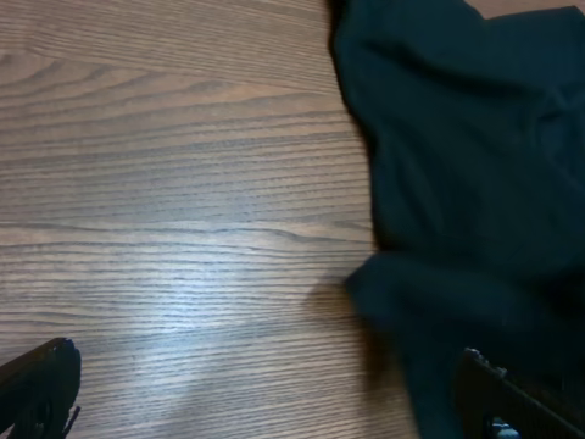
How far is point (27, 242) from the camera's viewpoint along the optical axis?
0.23 m

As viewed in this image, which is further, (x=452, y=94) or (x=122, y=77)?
(x=452, y=94)

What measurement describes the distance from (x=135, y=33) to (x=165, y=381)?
255mm

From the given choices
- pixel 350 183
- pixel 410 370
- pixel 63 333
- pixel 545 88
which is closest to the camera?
pixel 63 333

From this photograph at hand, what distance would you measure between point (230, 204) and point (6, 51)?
0.18m

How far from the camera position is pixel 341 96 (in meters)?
0.37

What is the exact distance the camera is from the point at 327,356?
0.28m

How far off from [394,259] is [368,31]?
228mm

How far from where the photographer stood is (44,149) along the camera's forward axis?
0.25 meters

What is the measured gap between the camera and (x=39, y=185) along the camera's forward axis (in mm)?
239

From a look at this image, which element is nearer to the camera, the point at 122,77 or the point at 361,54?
the point at 122,77

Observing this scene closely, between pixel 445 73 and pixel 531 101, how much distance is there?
0.401 feet

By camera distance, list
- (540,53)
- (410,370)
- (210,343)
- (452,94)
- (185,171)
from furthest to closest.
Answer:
(540,53), (452,94), (410,370), (185,171), (210,343)

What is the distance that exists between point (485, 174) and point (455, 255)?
10.0 cm

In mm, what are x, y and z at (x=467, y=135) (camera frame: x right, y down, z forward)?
(177, -85, 413)

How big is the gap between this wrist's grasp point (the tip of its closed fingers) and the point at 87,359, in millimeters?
177

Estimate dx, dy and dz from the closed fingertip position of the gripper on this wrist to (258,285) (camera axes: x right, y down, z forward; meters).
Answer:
(-0.017, 0.013, 0.184)

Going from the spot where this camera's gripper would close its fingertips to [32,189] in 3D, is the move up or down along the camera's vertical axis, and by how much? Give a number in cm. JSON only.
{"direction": "up", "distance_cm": 5.3}

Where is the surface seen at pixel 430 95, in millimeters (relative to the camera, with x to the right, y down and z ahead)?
(139, -125, 408)

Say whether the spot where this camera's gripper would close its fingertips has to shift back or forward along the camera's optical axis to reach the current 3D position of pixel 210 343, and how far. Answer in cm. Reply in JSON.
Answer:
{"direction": "forward", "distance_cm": 15.9}

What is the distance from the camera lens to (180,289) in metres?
0.26

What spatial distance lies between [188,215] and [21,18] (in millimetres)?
183

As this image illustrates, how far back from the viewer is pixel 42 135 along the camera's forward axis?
24.9 cm

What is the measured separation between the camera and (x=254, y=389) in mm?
257

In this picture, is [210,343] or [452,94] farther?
[452,94]

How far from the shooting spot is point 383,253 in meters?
0.33

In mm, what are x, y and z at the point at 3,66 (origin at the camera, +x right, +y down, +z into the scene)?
(-194, -103, 252)
